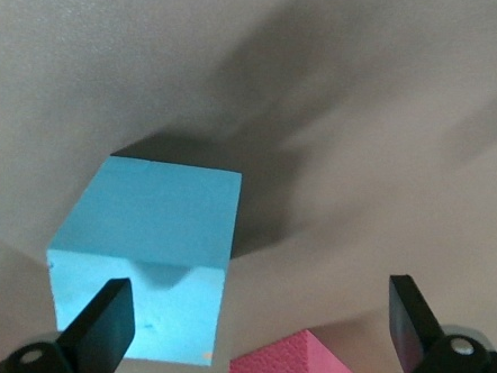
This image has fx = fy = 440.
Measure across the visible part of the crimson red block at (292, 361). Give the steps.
Physical span ≈ 6.8 cm
Edge pixels: (232, 361), (340, 361)
Span in the image = 340 − 232 = 108 px
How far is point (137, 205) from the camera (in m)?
0.175
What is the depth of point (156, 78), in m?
0.179
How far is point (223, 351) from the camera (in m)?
0.270
